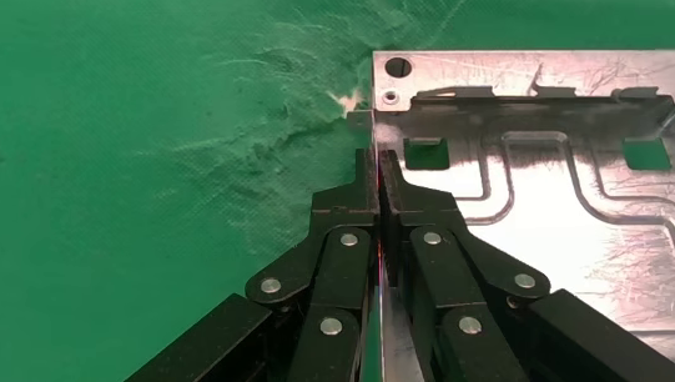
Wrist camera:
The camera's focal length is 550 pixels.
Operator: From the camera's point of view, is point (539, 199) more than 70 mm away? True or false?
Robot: true
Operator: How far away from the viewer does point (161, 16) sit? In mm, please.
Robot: 200 mm
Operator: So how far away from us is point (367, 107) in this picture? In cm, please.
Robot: 19.3 cm
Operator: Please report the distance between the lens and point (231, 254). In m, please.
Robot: 0.195 m
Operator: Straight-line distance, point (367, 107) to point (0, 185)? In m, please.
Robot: 0.132 m
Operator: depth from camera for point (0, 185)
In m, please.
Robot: 0.192 m
